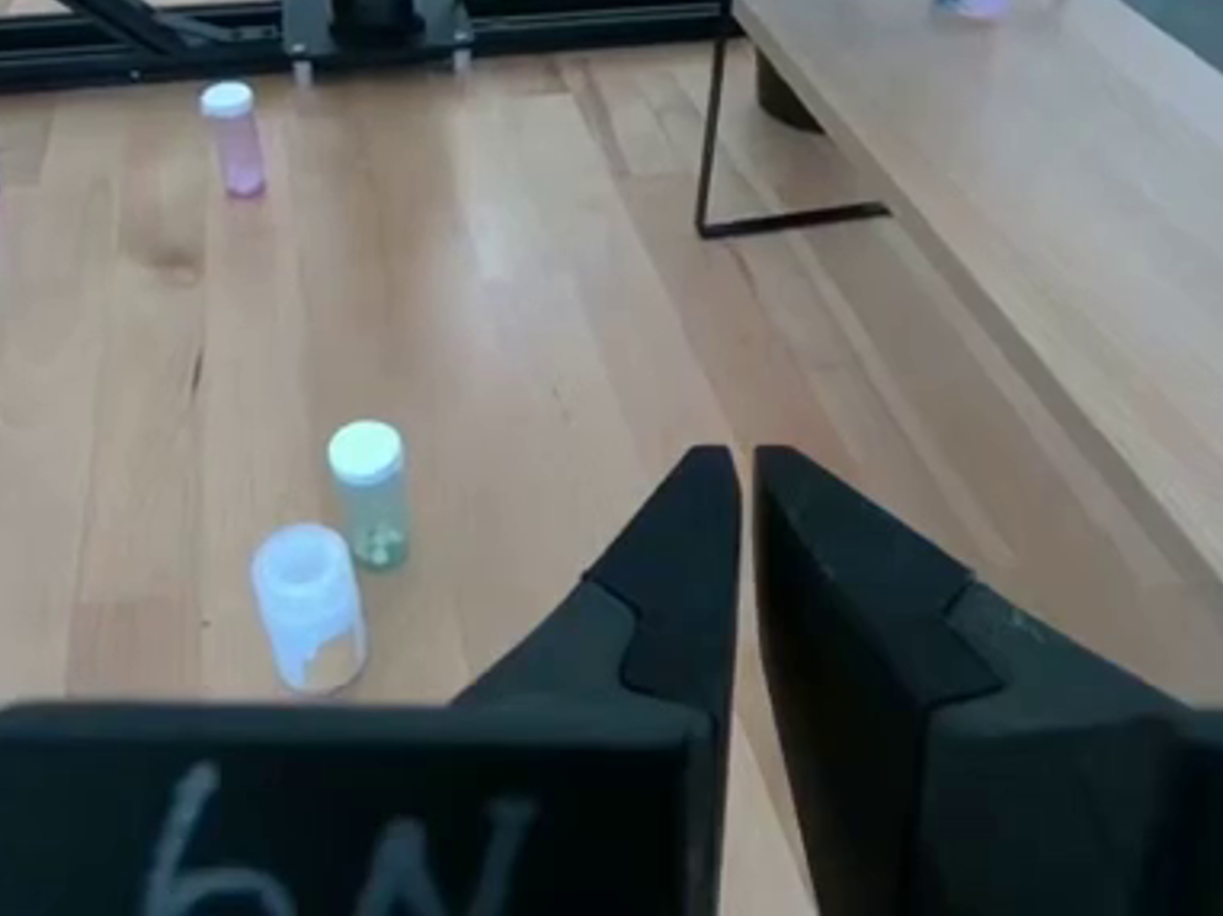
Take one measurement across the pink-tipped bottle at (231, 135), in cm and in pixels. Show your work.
Real size ≈ 6.7 cm
Edge pixels: (222, 83), (242, 197)
Size in pixels = √((242 − 222)² + (197 − 83)²) = 116 px
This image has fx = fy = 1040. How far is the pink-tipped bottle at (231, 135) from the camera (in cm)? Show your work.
Depth = focal length × real size / size in pixels = 1040 × 6.7 / 116 = 60.1 cm
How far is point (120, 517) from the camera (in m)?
0.431
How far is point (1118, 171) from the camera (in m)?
0.401
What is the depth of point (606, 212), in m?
0.618
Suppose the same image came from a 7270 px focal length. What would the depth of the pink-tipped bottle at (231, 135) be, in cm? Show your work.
Depth = focal length × real size / size in pixels = 7270 × 6.7 / 116 = 419.9 cm
